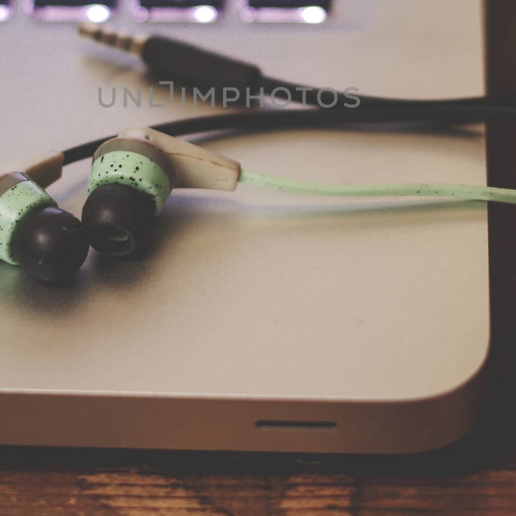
[request] Looking at the picture, what's the actual width of the earbud at pixel column 145, row 185? (in centimetres)
[reply] Around 1.4 centimeters.
[request] Tell me the width of the black ear tip at pixel column 50, row 244 in the real world. (in centimetres)
[reply] Around 1.2 centimeters.
[request] Estimate the real-world distance between the earbud at pixel column 145, row 185 and the black ear tip at pixel column 50, row 244. (in centimetres)
[reply] Around 1.9 centimeters.
